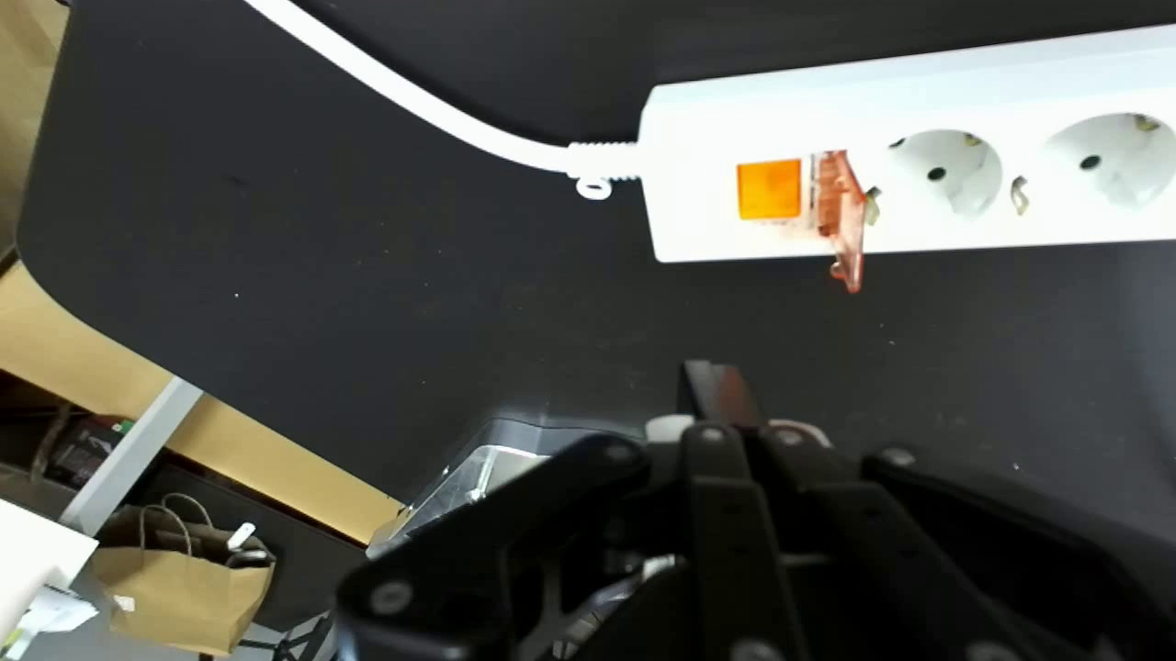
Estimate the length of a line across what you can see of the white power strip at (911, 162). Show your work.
Physical size ≈ 6.0 cm
Opposite edges: (904, 57), (917, 250)
Size in the image = √((917 - 904)² + (250 - 57)²) = 193 px
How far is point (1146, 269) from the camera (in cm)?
24.9
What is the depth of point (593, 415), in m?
0.371
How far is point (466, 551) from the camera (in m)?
0.094
